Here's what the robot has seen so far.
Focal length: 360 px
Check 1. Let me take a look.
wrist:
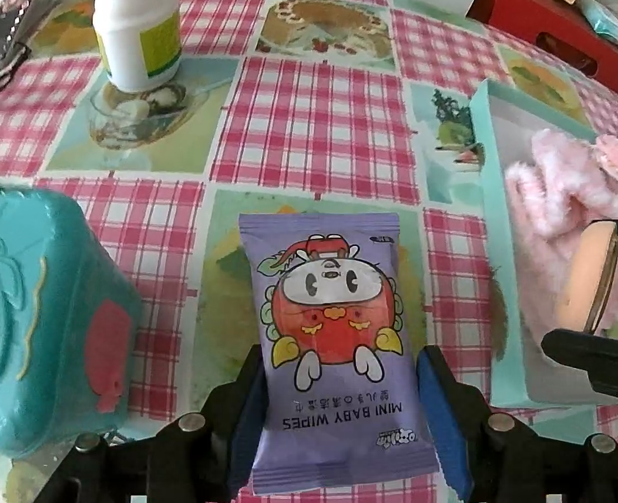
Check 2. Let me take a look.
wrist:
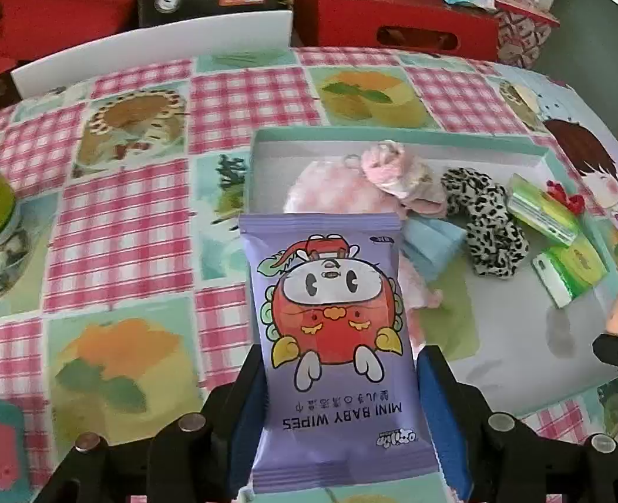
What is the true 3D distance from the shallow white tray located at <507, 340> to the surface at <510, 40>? roughly 65.4 cm
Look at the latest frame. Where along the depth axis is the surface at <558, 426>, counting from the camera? roughly 18.6 cm
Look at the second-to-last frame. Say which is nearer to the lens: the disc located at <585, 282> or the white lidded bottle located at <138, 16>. the disc
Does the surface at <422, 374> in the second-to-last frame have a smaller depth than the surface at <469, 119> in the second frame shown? yes
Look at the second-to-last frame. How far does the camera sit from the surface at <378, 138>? roughly 22.2 cm
